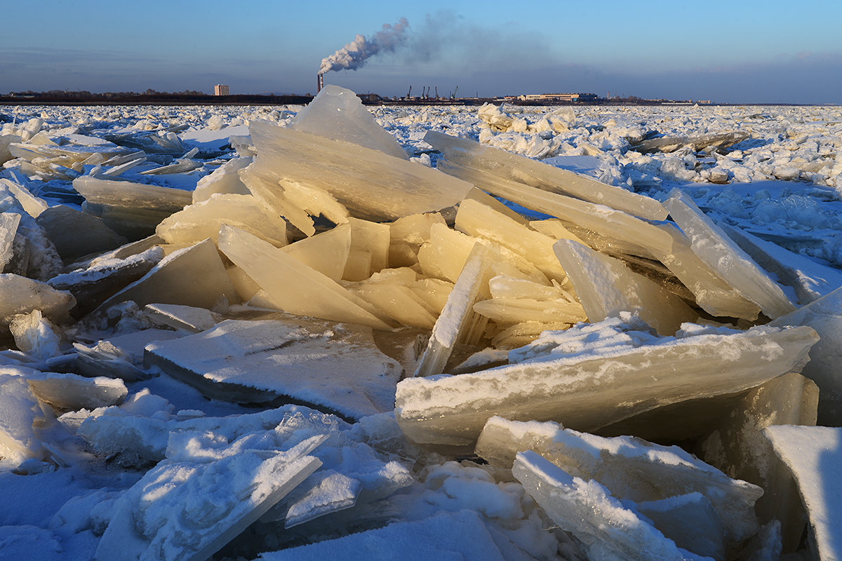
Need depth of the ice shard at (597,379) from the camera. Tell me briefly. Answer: From the lens, the ice shard at (597,379) is about 2001 mm away.
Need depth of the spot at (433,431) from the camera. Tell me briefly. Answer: From the lens, the spot at (433,431) is about 2132 mm away.
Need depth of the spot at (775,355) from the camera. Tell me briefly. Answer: From the lens, the spot at (775,355) is about 1976 mm away.
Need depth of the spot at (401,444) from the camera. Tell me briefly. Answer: From the lens, the spot at (401,444) is about 2223 mm away.
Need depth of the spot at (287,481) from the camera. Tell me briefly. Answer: From the lens, the spot at (287,481) is about 1672 mm away.
